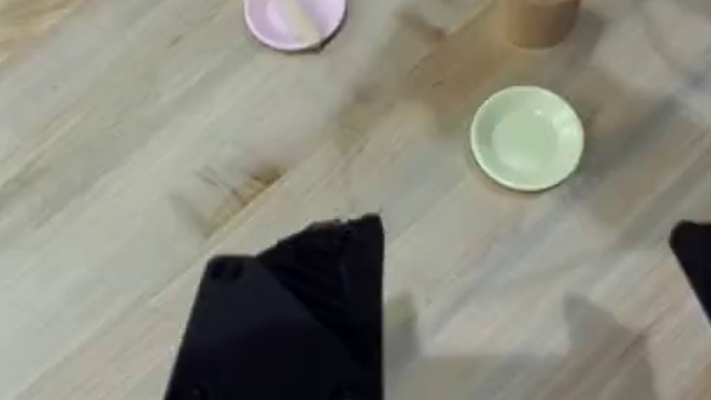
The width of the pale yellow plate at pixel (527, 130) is 7.9 centimetres.
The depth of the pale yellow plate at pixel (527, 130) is 46.1 centimetres.
